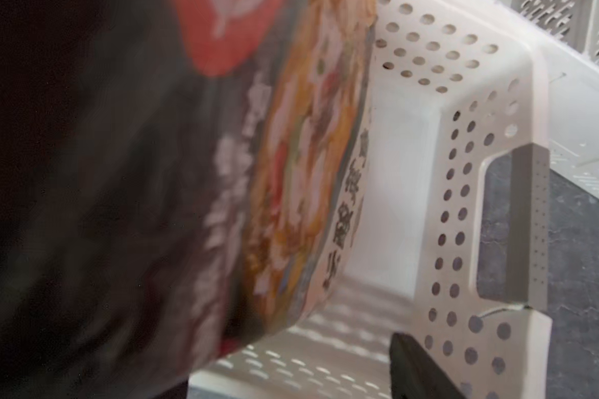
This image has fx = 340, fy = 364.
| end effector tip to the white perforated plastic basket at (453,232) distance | 16.3cm |
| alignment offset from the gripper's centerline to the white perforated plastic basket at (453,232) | 10.6cm right, then 4.7cm down |
